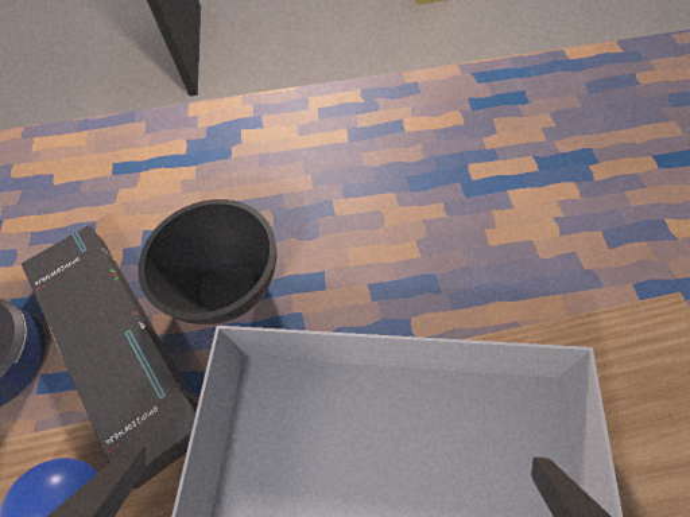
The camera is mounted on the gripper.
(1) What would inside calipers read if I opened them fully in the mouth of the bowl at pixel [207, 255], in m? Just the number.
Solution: 0.09
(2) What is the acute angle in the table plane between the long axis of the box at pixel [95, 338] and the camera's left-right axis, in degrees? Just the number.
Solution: 53
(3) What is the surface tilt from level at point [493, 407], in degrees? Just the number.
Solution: 0
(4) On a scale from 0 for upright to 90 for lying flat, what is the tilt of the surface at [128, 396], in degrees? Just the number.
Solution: 90
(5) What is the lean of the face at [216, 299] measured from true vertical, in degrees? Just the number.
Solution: 90
